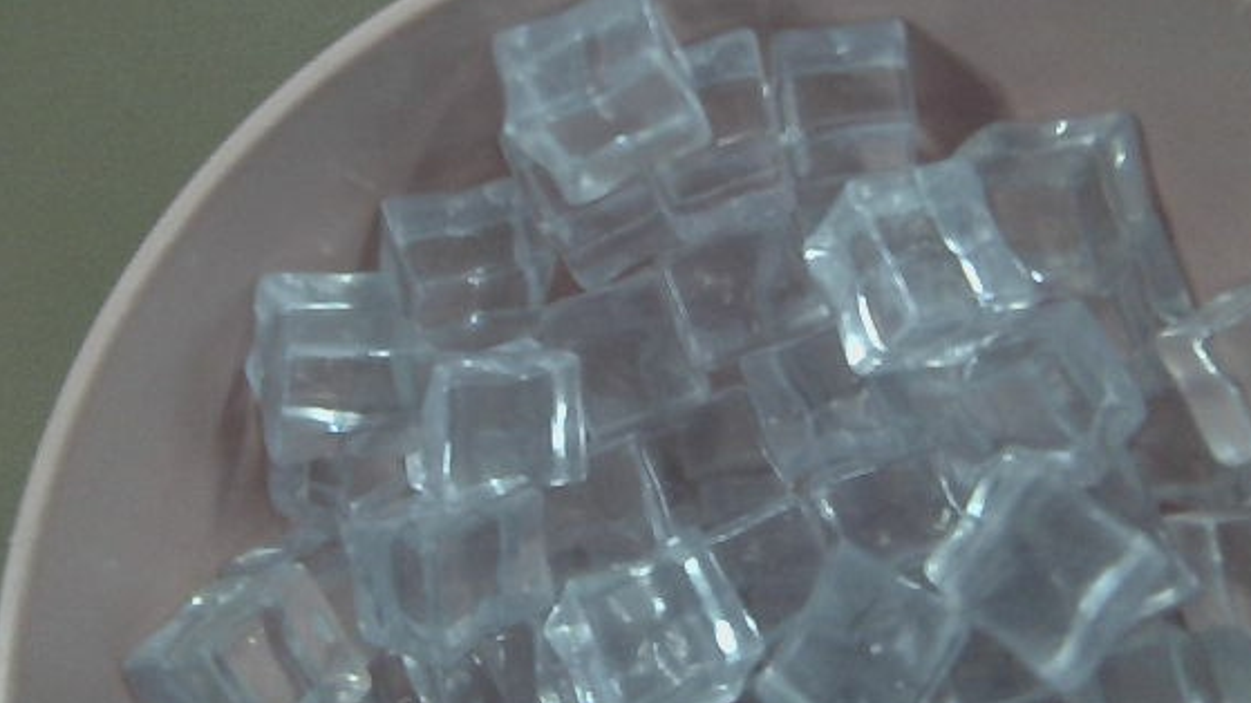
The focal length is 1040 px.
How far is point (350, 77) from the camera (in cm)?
14.2
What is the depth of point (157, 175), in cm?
25.0
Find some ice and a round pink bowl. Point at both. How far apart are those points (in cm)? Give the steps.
Ice: at (600, 104), depth ≈ 15.1 cm
Round pink bowl: at (1079, 10), depth ≈ 13.7 cm
Difference across the image ≈ 6.4 cm
Depth difference = 15.1 − 13.7 = 1.4 cm
Total distance = √(difference across the image² + depth difference²) = √(6.4² + 1.4²) = 6.6 cm
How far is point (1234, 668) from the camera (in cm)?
14.3
